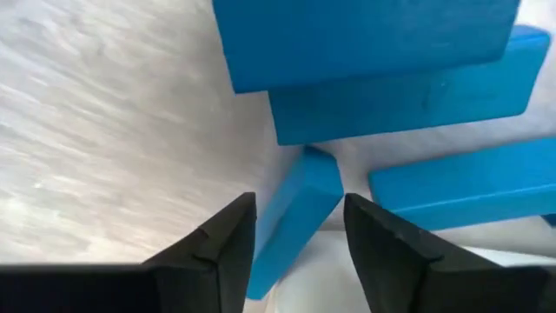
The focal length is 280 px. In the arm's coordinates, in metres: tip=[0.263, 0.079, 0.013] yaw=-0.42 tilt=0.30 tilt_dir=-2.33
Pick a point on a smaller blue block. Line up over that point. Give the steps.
Smaller blue block: pixel (303, 196)
Spot straight below the gripper: (305, 205)
Error right in the image ≈ -0.001 m
Error up in the image ≈ 0.013 m
Image right, in the arm's axes = (cos(yaw), sin(yaw)) = (cos(-0.42), sin(-0.42)) = (0.913, -0.408)
Image up, in the arm's axes = (-sin(yaw), cos(yaw)) = (0.408, 0.913)
Move = error right · image right + error up · image up = -0.001 · (0.913, -0.408) + 0.013 · (0.408, 0.913) = (0.004, 0.012) m
Goal = tip + move = (0.263, 0.079) + (0.004, 0.012) = (0.267, 0.091) m
Length of the move = √(0.004² + 0.012²) = 0.013 m
Already lined up (within 0.02 m)? 0.013 < 0.02, so yes
